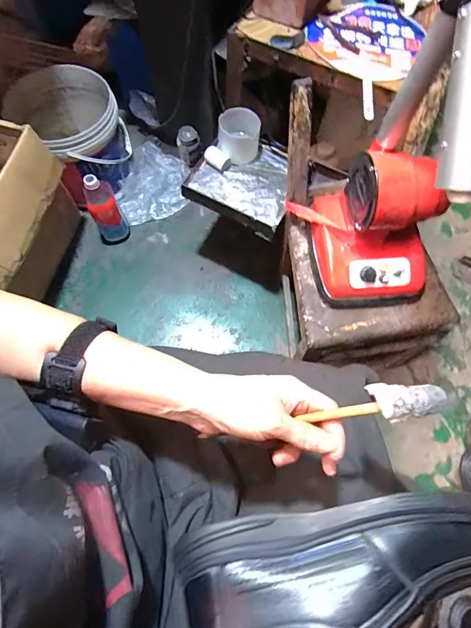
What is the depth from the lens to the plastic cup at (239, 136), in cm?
80.7
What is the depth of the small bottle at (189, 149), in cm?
105.9
